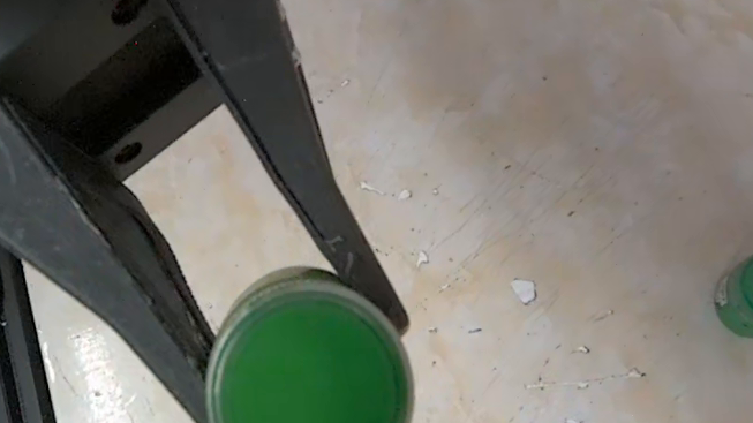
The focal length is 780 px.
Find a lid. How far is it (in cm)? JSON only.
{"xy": [306, 362], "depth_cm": 12.1}
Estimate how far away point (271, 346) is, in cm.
12.1
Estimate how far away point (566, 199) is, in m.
0.42
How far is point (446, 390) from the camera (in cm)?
40.0
